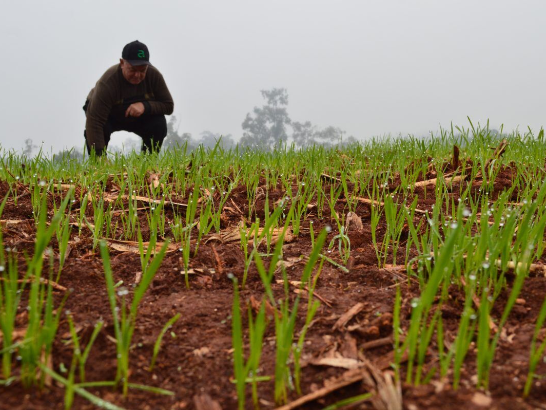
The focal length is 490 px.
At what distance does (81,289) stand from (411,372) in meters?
1.06

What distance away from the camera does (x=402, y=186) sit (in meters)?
3.12

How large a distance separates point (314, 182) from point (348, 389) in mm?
1867

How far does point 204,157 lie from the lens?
158 inches

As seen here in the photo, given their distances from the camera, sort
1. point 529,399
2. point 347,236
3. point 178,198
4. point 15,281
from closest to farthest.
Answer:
point 529,399
point 15,281
point 347,236
point 178,198

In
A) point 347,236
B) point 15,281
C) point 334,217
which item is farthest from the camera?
point 334,217

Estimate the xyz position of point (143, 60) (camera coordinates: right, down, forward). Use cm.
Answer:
(-184, -205, 696)

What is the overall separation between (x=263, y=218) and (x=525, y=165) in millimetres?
2004

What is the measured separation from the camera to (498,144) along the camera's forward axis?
3.80 meters

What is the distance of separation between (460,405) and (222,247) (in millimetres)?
1222

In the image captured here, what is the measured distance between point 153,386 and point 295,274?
0.77m

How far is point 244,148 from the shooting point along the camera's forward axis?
4.63 metres

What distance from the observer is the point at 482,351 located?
1019 mm

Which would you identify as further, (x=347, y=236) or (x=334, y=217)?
(x=334, y=217)

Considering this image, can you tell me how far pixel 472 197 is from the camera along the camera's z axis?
3.05m

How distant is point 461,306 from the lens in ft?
4.74

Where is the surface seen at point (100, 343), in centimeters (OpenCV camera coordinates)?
(-44, 35, 125)

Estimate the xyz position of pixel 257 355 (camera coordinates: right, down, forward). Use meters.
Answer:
(-0.03, 0.32, 1.02)

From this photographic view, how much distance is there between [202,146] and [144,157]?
0.52 meters

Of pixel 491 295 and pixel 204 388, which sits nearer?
pixel 204 388

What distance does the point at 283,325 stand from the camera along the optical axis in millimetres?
1082

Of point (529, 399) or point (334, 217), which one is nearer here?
point (529, 399)

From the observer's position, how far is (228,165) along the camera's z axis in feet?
12.8
